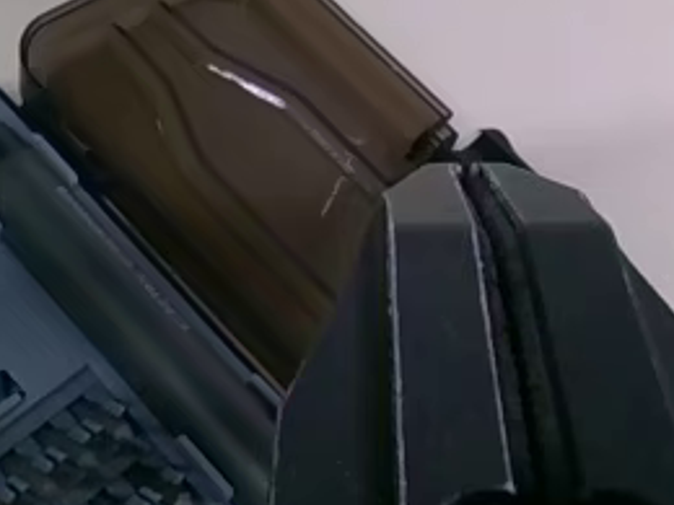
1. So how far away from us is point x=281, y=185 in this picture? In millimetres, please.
approx. 244 mm
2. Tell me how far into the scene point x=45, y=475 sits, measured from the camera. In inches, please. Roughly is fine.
approx. 7 in
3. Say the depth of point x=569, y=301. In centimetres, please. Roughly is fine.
approx. 7 cm
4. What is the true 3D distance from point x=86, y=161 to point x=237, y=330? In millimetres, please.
approx. 51 mm
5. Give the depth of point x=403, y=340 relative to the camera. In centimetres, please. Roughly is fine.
approx. 7 cm
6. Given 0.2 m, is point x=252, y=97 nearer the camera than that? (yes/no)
no
